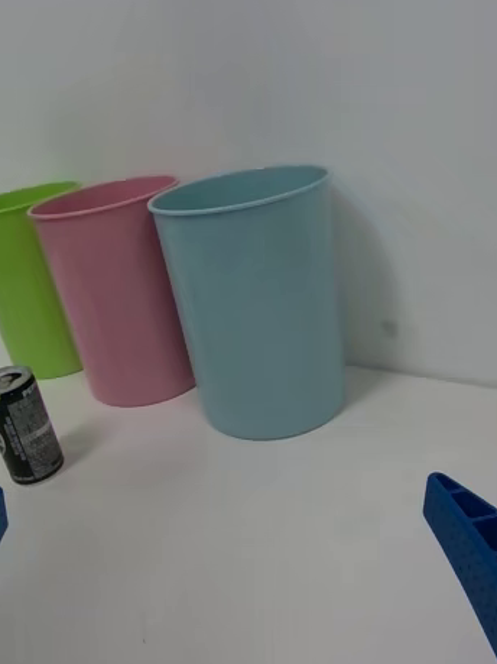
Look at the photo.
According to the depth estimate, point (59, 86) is 0.696 m from the camera.
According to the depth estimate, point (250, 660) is 0.337 m from the camera.
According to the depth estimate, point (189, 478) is 0.500 m from the camera.
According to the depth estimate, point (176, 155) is 0.646 m from the camera.
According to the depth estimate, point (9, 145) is 0.798 m from the camera.
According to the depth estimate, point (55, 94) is 0.707 m from the camera.
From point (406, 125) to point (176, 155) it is 0.263 m.
